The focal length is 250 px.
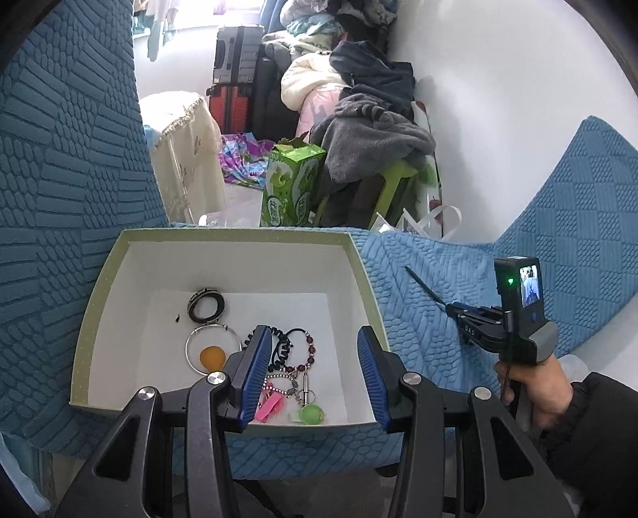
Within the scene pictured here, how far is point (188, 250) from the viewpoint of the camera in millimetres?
231

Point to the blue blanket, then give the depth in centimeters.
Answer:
[439, 279], 39.3 centimeters

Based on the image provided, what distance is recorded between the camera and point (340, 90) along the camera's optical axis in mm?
775

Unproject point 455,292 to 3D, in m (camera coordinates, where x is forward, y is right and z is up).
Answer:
(0.382, 0.251, -0.044)

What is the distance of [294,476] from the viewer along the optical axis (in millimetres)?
177

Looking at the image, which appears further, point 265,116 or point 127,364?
point 265,116

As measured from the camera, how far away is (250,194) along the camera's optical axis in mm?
1114

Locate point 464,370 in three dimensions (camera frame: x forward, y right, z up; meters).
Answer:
(0.281, 0.216, -0.147)

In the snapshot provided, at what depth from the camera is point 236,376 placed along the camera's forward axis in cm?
8.0

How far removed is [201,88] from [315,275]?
2.151 m

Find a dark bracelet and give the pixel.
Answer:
(206, 306)

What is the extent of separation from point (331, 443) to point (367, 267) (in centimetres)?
25.5

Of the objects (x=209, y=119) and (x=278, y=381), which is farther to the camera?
(x=209, y=119)

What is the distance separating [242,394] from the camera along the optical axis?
7.2 cm

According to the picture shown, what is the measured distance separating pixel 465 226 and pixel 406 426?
2.741ft

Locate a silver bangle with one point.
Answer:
[213,351]

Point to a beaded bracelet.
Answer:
(309, 351)

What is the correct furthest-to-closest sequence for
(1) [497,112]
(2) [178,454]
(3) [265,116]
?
(3) [265,116]
(1) [497,112]
(2) [178,454]

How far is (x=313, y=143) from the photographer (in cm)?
85.5

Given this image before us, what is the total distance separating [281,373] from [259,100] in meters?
1.427

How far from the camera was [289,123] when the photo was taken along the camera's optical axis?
1.239 m

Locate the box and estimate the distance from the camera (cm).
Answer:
[347,292], 24.9 cm
